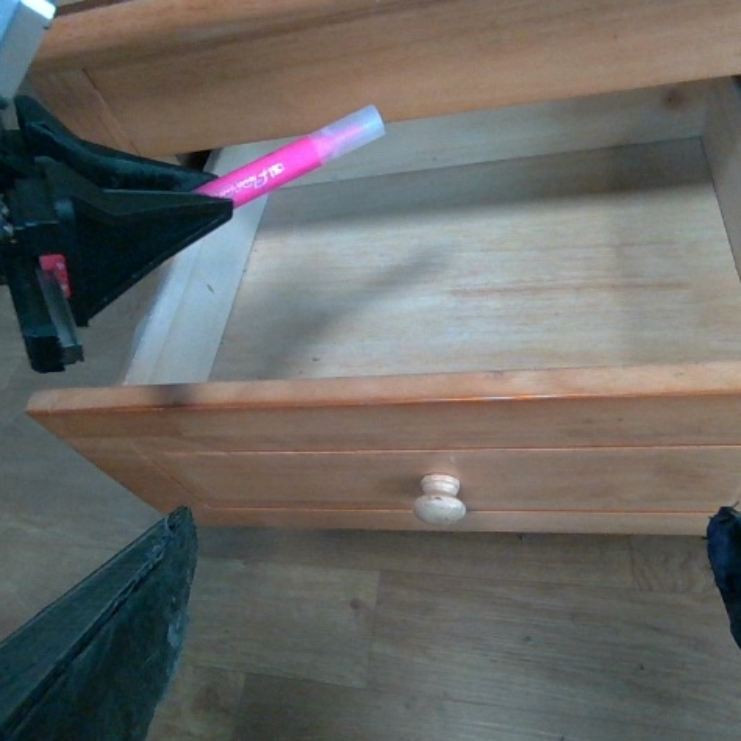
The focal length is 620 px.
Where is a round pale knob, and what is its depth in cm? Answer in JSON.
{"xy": [438, 507], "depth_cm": 28.2}
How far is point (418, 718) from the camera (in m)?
0.550
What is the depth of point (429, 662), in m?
0.574
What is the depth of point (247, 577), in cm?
66.3
